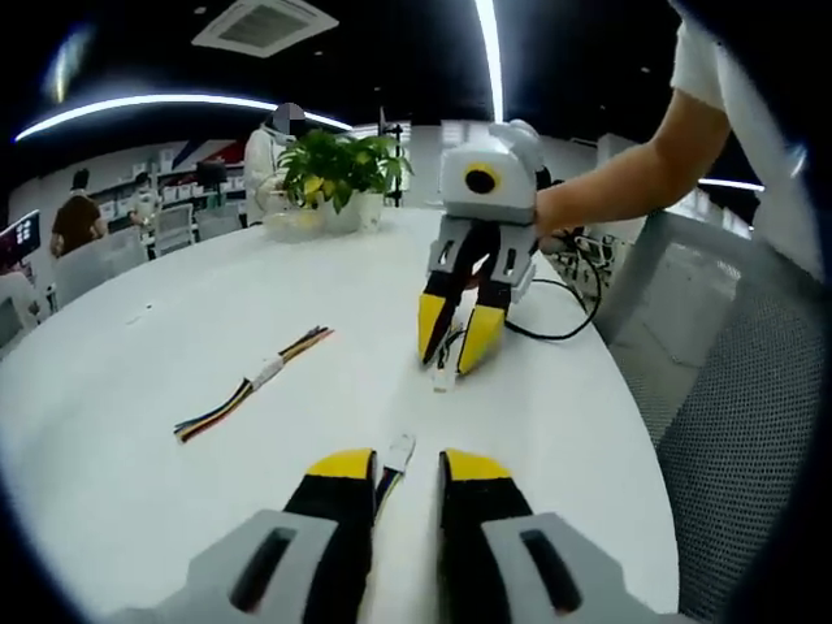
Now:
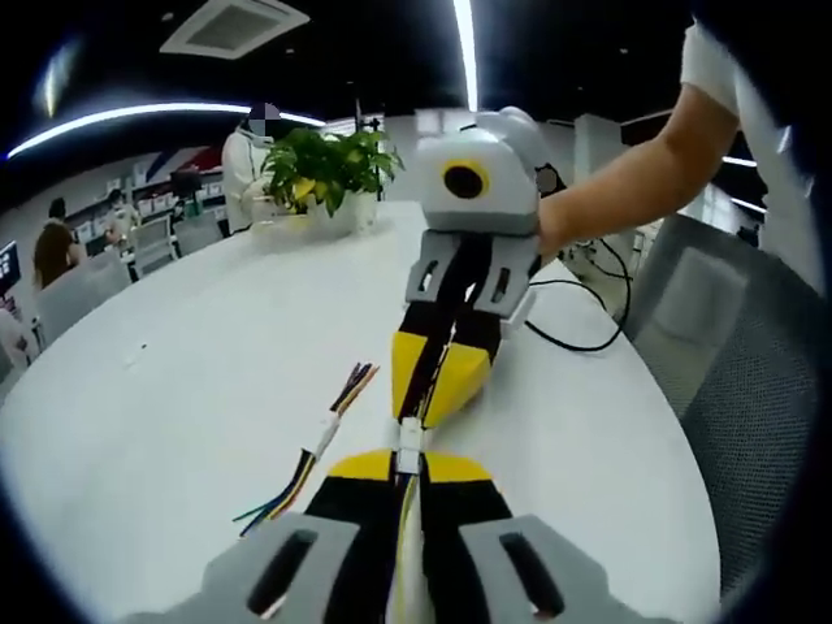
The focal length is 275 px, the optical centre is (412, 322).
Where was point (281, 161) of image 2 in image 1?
[297, 159]
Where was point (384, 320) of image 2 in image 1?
[354, 298]
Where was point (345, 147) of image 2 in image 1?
[354, 149]
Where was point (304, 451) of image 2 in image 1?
[245, 380]
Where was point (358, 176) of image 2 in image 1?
[366, 177]
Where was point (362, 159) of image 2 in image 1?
[368, 161]
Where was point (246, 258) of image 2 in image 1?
[259, 246]
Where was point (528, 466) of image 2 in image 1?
[439, 426]
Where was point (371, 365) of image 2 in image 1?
[326, 329]
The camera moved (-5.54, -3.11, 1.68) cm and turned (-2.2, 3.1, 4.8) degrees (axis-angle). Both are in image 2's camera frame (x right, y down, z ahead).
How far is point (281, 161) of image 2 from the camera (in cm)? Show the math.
In image 1: (297, 159)
Lens distortion: too large to triangulate
Depth by eye ≈ 54.0 cm
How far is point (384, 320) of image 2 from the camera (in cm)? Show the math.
In image 1: (354, 298)
Lens distortion: small
Corrected for the turn = (354, 298) rotated by (2.2, -3.1, -4.8) degrees = (336, 293)
Shift in x = 336 − 384 = -48 px
Pixels from centre = 336 − 412 = -76 px
Depth = (focal length × move right − pixels from centre × move ahead) / shift = (275 × (-5.54) − (-76) × 1.68) / (-48) = (-1523.5 − (-127.68)) / (-48) = -1395.82 / (-48) = 29.1 cm
